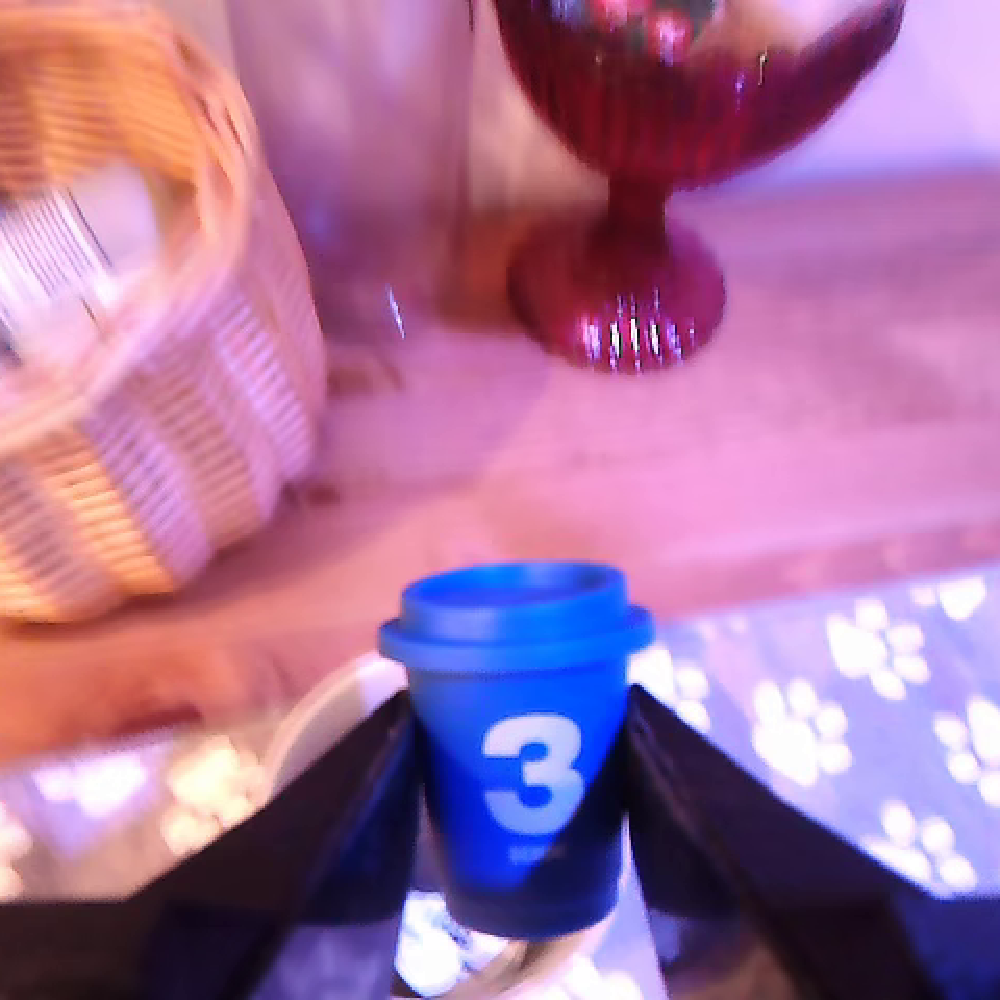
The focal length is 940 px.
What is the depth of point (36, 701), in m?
0.299
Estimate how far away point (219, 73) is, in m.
0.272
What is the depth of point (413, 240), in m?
0.409
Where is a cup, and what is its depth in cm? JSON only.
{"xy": [511, 651], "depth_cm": 10.3}
